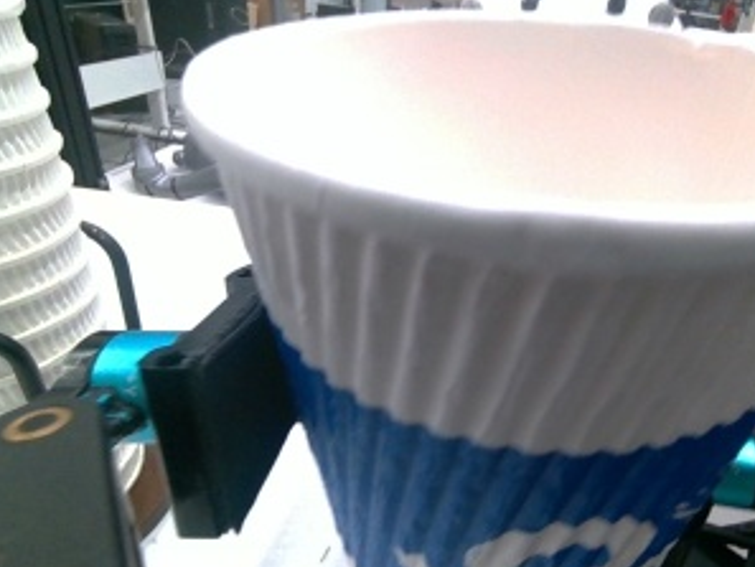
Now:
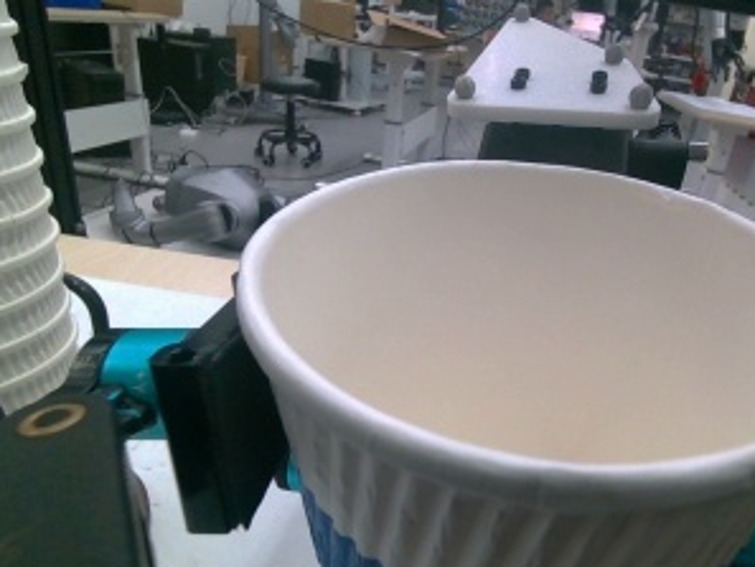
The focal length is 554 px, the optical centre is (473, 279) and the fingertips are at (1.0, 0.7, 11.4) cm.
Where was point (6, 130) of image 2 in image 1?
[7, 69]
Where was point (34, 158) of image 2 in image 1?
[41, 100]
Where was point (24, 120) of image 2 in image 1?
[25, 59]
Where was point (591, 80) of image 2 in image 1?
out of view
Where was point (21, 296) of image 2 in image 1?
[39, 243]
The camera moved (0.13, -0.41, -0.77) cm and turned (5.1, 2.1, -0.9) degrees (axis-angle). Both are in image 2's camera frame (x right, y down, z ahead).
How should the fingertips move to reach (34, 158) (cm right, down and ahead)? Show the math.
Match in image 1: (41, 100)
Lens distortion: small, but the point shifts too little to triangulate reliably
Depth ≈ 19.2 cm
Right of the camera ≈ -15.4 cm
Down from the camera ≈ -4.2 cm
From the fingertips = (right, down, depth) − fingertips = (-15.4, -4.2, 19.2) − (1.0, 0.7, 11.4) = (-16.4, -4.9, 7.8) cm
Is that point where the fingertips would close? no
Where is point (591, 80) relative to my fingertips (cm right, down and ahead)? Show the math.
Match in image 1: out of view, so can't triangulate
Depth ≈ 14.4 cm
Right of the camera = (x − centre x) × depth / focal length = (591 − 473) × 14.4 / 554 = 3.1 cm
Down from the camera = (y − centre y) × depth / focal length = (80 − 279) × 14.4 / 554 = -5.2 cm
From the fingertips = (right, down, depth) − fingertips = (3.1, -5.2, 14.4) − (1.0, 0.7, 11.4) = (2.1, -5.9, 3.0) cm
Is that point where the fingertips would close? no
